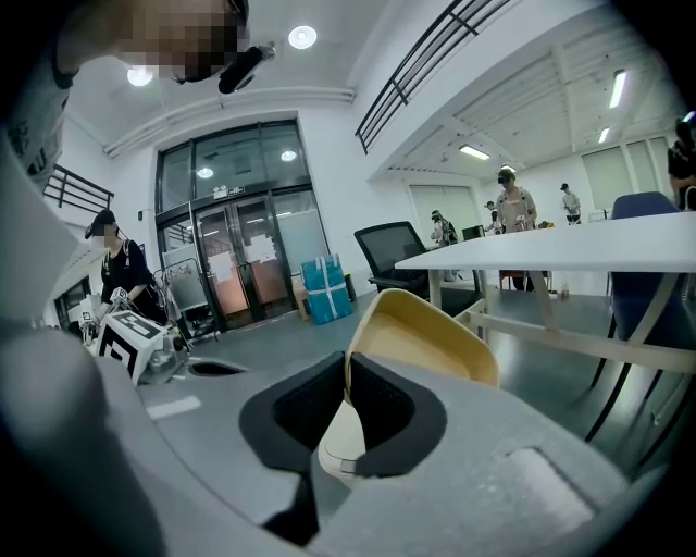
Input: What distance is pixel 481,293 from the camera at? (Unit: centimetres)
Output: 78.6 centimetres
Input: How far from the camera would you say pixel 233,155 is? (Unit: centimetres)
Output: 266.7 centimetres
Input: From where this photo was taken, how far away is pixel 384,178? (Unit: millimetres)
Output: 3456 millimetres
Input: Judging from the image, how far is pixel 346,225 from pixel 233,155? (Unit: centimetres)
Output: 296.8 centimetres
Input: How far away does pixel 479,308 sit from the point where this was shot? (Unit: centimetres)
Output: 65.3 centimetres
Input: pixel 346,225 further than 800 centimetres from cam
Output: No
